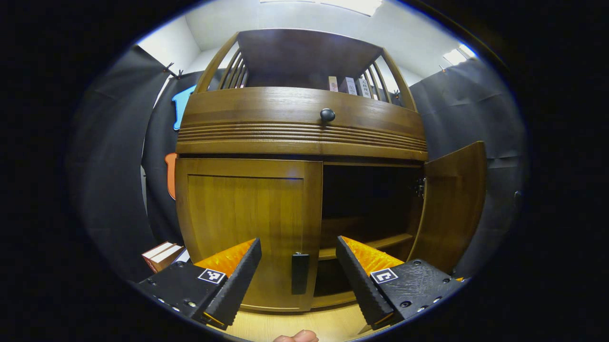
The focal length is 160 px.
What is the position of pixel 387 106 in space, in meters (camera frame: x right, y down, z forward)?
(0.182, -0.162, 0.263)

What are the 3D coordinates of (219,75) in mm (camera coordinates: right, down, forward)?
(-490, -649, 610)

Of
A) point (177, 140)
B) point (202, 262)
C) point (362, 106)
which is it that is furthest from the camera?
point (362, 106)

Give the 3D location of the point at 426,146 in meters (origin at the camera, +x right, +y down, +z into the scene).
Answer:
(0.299, -0.074, 0.276)

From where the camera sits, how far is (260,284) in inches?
9.21

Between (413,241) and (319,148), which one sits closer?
(319,148)

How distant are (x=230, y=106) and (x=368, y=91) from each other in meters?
0.549

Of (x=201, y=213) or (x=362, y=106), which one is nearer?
(x=201, y=213)

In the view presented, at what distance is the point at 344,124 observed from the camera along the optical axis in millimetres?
244

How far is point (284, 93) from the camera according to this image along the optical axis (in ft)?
0.757

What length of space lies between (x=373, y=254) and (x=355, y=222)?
395mm

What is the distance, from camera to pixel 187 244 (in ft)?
0.655

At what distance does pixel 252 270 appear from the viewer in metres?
0.104

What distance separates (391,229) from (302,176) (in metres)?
0.323

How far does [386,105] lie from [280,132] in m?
0.236

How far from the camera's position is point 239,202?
220 mm

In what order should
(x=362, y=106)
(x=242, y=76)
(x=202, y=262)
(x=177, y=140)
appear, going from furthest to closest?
(x=242, y=76)
(x=362, y=106)
(x=177, y=140)
(x=202, y=262)

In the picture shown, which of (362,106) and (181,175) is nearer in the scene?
(181,175)

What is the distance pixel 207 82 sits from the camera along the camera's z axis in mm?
239

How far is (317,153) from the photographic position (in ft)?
0.760

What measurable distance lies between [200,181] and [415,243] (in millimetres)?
489

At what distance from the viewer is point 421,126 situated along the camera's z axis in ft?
0.916

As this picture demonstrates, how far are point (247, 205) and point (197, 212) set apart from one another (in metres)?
0.096
